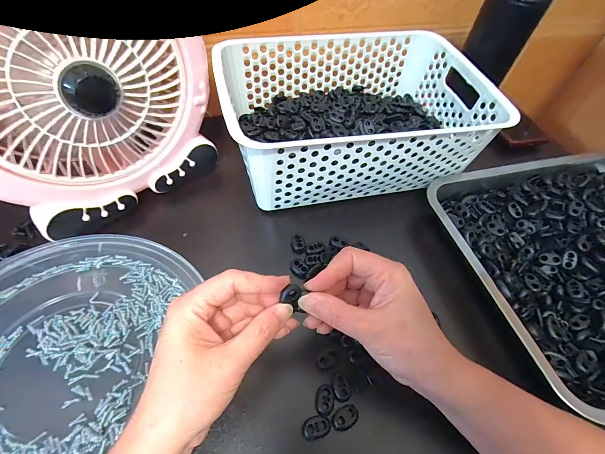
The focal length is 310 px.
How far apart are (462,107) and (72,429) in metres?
0.535

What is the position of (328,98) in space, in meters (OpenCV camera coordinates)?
(0.038, -0.188, 0.450)

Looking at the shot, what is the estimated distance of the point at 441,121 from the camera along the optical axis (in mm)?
456

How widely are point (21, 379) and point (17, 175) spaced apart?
17.2cm

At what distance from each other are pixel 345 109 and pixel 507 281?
290 mm

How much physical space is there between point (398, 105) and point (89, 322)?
1.519 feet

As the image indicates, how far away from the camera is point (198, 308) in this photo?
19.4 cm

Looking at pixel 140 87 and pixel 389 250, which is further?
pixel 389 250

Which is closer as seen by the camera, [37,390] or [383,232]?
[37,390]

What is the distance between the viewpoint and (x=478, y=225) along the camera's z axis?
0.354 metres

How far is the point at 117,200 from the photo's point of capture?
33.7 centimetres

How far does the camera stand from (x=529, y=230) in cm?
35.4

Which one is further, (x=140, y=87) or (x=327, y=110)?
(x=327, y=110)

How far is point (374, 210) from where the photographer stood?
0.420 metres

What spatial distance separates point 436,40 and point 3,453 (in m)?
0.637

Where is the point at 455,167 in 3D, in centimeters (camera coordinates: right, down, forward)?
(19.4, -7.6, 38.9)

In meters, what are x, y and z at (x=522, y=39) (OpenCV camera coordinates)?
(0.304, -0.259, 0.425)

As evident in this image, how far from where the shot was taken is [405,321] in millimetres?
205

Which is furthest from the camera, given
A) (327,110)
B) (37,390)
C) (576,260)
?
(327,110)

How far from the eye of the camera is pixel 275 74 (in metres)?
0.445

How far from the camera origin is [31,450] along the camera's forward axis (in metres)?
0.221

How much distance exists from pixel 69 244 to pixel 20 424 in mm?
156

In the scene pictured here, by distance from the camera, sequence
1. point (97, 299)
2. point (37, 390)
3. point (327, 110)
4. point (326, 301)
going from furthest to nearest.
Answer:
point (327, 110) > point (97, 299) > point (37, 390) > point (326, 301)
